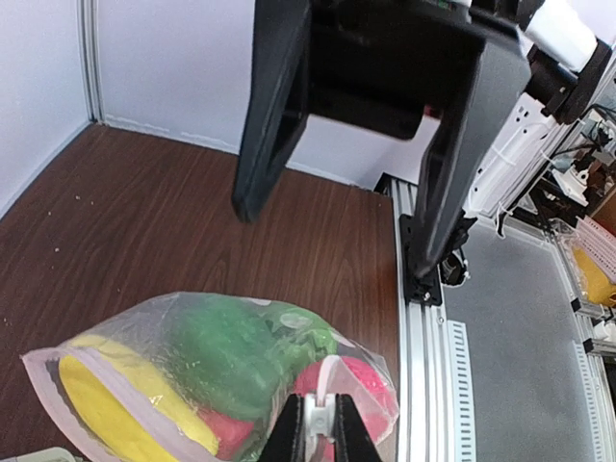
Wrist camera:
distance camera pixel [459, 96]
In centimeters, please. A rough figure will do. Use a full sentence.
From the lens, pixel [459, 96] is about 10 centimeters away.
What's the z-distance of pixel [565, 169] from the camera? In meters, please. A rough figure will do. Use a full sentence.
Pixel [565, 169] lies at roughly 1.04 meters from the camera.
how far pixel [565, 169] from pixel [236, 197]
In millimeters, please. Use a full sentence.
Measured in 3D, the distance from pixel [565, 169] to pixel [236, 197] is 1448 millimeters.
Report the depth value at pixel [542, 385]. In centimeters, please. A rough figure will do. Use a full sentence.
The range from the camera to pixel [542, 385] is 45 centimeters.
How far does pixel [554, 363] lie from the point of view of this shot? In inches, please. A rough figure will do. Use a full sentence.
Pixel [554, 363] sits 19 inches from the camera.
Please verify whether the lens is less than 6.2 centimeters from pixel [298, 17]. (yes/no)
no
